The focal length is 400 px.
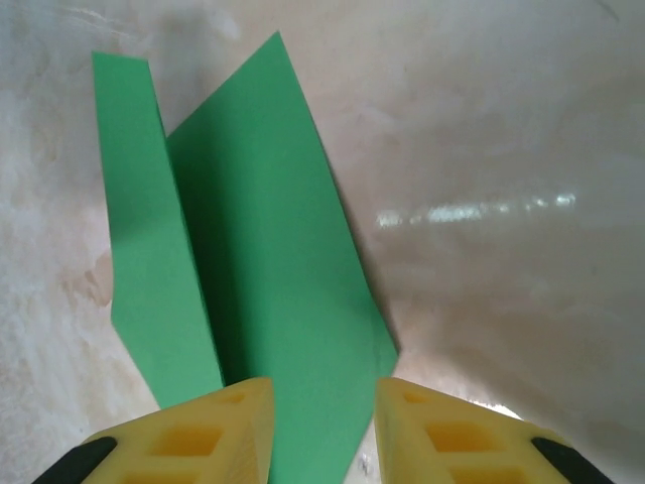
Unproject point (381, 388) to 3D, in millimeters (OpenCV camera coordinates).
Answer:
(12, 30, 84)

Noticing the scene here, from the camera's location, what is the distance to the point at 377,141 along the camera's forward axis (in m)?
0.105

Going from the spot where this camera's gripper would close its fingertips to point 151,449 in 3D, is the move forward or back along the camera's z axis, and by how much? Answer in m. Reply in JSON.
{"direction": "back", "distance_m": 0.031}

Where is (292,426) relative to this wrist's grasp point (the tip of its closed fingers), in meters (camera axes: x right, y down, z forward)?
(-0.011, 0.028, 0.047)

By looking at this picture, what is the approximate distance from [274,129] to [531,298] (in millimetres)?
86

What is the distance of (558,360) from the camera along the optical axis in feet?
0.291

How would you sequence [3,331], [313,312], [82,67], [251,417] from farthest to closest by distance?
[3,331] > [82,67] > [313,312] > [251,417]

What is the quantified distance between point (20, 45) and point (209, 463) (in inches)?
10.36

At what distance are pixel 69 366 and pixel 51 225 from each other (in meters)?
0.093

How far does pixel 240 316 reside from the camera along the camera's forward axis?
5.75 inches

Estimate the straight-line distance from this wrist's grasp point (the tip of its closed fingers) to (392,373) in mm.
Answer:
28

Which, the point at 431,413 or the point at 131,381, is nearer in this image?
the point at 431,413

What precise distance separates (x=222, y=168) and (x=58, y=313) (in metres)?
0.185

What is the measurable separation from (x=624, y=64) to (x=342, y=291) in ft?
0.273

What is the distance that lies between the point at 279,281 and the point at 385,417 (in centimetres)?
6.4

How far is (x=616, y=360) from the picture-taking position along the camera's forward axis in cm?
8.2

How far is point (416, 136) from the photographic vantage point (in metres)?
0.099

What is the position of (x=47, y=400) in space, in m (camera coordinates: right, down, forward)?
(-0.204, 0.114, 0.290)

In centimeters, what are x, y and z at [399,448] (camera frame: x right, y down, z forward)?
(1.3, 3.4, 6.6)

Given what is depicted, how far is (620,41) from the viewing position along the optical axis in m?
0.074

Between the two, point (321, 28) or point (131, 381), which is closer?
point (321, 28)

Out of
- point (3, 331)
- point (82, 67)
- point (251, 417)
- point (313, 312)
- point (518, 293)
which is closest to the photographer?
point (251, 417)

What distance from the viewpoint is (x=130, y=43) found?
161 millimetres

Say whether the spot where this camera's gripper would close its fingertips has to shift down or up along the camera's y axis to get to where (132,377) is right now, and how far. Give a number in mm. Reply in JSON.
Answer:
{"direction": "down", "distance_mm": 34}

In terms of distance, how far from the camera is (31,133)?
0.751 ft

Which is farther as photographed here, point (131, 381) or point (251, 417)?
point (131, 381)

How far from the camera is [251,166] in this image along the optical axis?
0.432ft
